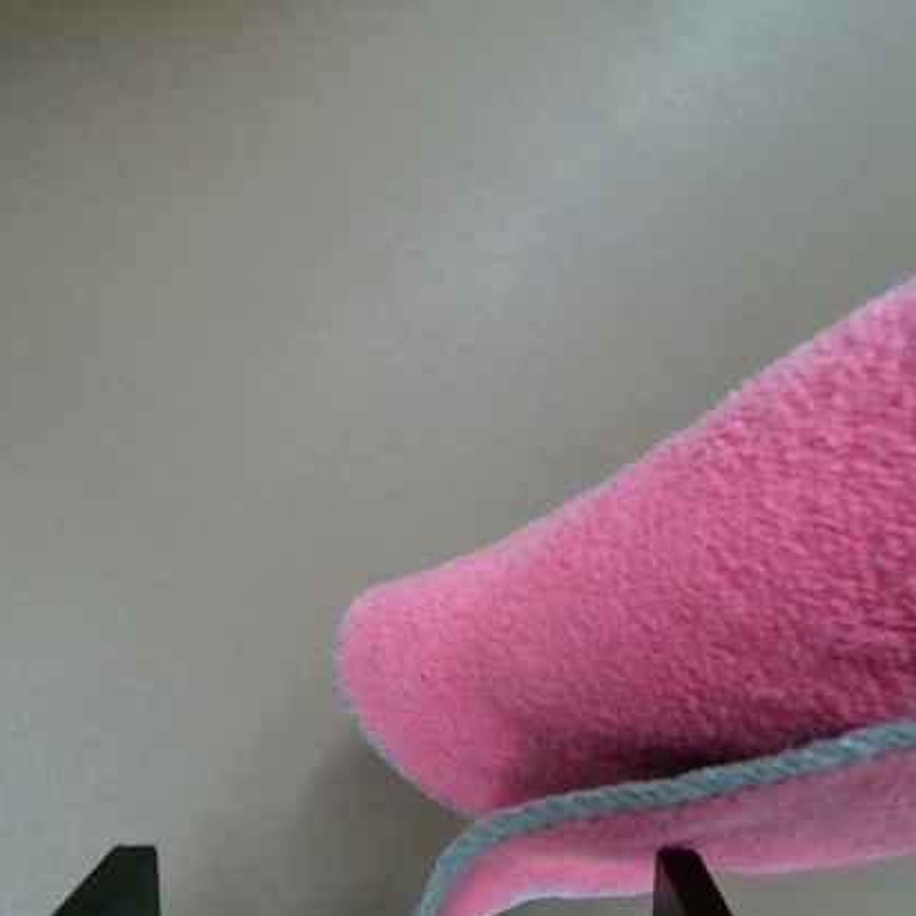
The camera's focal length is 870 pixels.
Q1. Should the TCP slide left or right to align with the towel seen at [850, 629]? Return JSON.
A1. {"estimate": "right"}

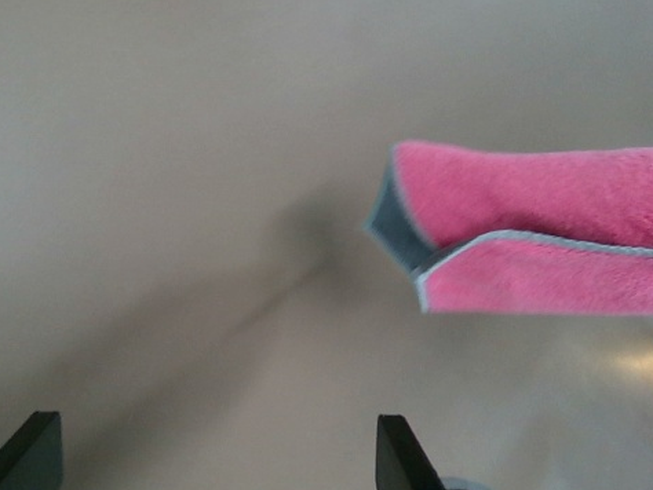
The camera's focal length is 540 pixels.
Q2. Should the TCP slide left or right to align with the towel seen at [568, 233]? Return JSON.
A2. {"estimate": "right"}

